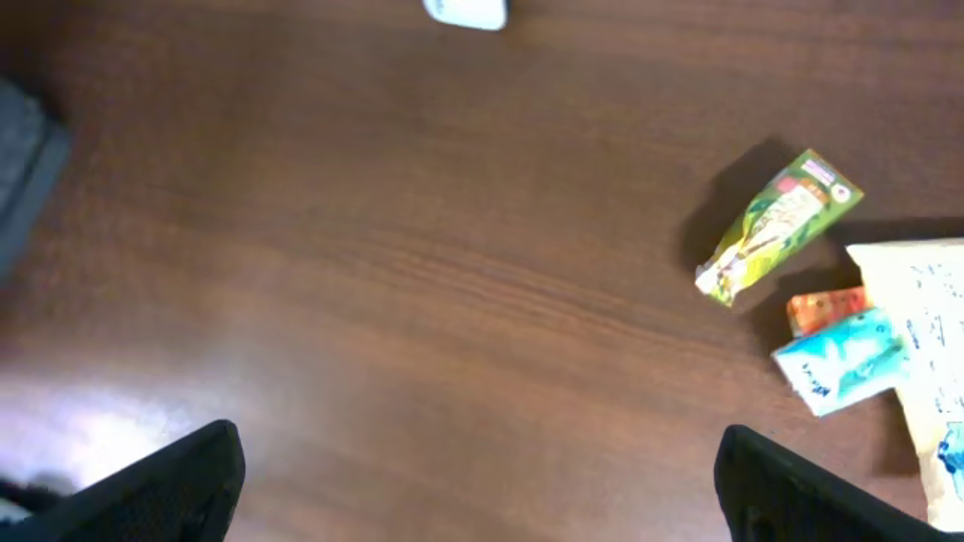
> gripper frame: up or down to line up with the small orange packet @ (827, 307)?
down
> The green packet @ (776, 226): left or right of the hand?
right
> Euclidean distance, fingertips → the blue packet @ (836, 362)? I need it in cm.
about 36.4 cm
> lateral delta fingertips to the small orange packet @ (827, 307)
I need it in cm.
right by 27.2 cm
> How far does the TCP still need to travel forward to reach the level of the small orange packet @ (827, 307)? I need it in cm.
about 26.3 cm
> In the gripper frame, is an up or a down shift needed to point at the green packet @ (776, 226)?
down
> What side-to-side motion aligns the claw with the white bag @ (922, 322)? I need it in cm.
right by 31.8 cm
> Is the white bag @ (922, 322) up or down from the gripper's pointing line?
down
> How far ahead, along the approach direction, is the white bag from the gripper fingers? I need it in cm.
about 23.1 cm
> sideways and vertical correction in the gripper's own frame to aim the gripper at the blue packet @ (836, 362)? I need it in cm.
right by 25.7 cm / down by 13.4 cm
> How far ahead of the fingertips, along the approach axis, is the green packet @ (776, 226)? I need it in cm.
about 28.5 cm
